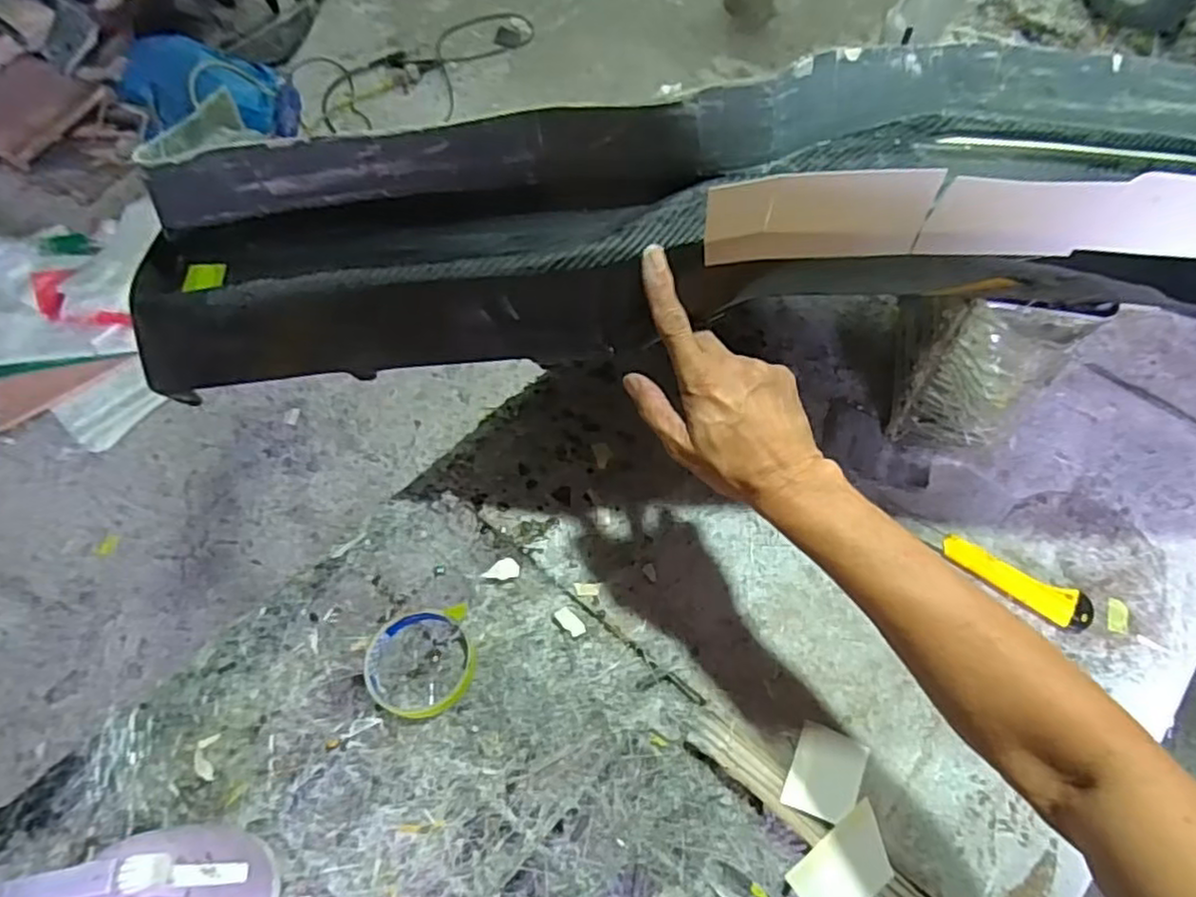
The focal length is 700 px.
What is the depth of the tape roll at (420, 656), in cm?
56.9
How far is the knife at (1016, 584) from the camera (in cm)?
66.0
